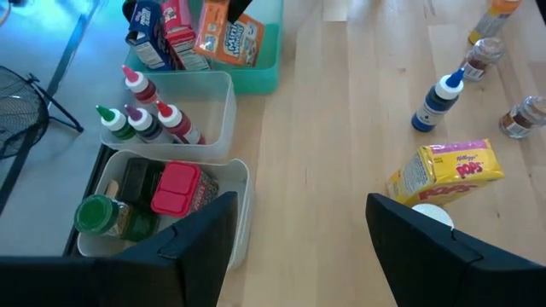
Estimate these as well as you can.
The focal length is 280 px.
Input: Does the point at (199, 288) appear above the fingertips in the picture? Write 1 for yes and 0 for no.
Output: 0.
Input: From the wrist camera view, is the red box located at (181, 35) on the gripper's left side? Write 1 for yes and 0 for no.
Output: 1
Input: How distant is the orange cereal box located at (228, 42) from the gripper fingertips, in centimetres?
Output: 35.8cm.
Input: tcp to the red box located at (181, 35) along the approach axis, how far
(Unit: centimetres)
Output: 32.8cm.
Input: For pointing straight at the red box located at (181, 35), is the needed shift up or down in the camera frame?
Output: Up.
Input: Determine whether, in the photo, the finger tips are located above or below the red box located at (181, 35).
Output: Below.
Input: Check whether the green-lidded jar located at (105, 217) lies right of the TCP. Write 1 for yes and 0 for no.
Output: 0
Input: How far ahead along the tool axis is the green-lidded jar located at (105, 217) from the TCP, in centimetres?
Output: 16.3cm.
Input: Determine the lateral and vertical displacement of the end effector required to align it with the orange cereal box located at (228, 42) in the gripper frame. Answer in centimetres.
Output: Left by 8.1cm / up by 7.5cm.
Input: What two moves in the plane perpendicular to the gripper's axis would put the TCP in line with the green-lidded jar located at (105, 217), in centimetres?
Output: Left by 19.8cm / down by 11.1cm.
